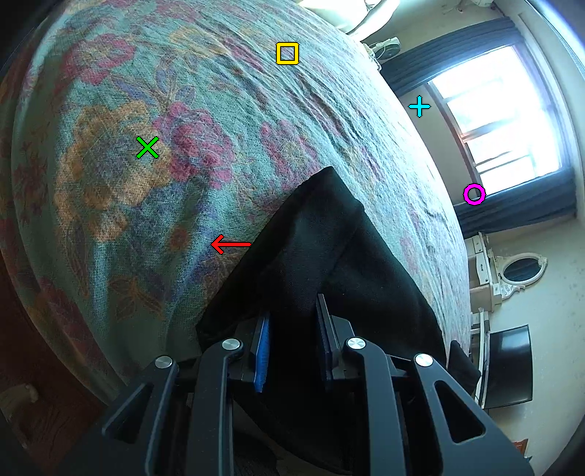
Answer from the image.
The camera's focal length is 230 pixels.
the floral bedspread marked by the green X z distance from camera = 10.0 centimetres.
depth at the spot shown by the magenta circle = 263.7 centimetres.
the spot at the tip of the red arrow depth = 12.0 centimetres.
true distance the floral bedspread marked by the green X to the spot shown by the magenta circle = 399.0 centimetres.
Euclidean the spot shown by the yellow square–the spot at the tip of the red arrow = 35.2 centimetres.
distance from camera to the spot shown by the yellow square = 26.9 centimetres.
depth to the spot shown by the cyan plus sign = 239.2 centimetres.
